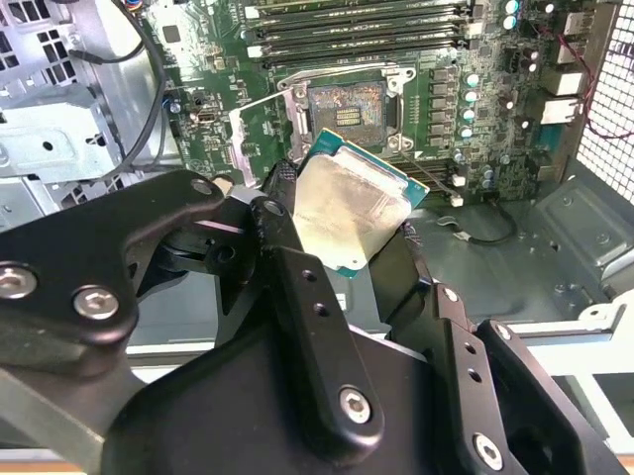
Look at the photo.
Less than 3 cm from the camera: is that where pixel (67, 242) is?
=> no
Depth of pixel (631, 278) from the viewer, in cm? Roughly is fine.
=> 22 cm or so.
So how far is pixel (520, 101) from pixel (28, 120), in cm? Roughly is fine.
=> roughly 34 cm
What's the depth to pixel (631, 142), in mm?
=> Close to 230 mm.
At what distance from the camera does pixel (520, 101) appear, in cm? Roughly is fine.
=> That's 30 cm.
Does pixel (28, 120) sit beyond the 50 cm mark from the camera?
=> no
